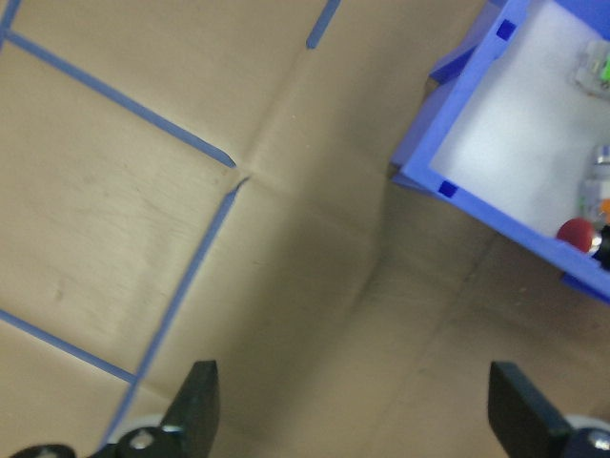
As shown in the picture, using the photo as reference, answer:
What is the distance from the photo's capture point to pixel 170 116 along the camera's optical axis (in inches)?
15.65

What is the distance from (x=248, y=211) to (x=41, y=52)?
228mm

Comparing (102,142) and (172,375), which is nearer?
(102,142)

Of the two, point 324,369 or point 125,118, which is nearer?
point 125,118

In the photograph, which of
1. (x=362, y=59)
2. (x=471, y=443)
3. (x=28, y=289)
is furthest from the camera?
(x=471, y=443)

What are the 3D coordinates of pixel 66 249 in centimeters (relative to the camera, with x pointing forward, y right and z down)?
(41.7, -23.0, 1.9)

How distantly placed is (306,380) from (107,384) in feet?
0.653

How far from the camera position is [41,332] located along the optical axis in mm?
431

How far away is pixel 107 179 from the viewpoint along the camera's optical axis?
1.334ft

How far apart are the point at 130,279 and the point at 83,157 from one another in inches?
4.72

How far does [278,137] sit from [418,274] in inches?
7.26

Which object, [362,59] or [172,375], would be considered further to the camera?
[172,375]

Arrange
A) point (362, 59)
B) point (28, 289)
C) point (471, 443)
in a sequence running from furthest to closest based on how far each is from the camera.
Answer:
point (471, 443) > point (28, 289) > point (362, 59)

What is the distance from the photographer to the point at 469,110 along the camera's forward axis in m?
0.388

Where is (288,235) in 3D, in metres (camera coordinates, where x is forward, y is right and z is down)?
(0.416, -0.020, 0.005)

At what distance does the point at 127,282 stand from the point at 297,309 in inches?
6.52

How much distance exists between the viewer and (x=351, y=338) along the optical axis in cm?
43.3

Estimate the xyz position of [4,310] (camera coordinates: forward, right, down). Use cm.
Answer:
(42.7, -29.6, 7.9)

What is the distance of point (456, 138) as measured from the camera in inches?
15.43

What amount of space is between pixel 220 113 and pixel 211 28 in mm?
72

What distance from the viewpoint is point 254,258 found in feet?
1.375

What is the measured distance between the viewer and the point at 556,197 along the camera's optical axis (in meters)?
0.399

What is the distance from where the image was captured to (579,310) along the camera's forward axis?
429 millimetres
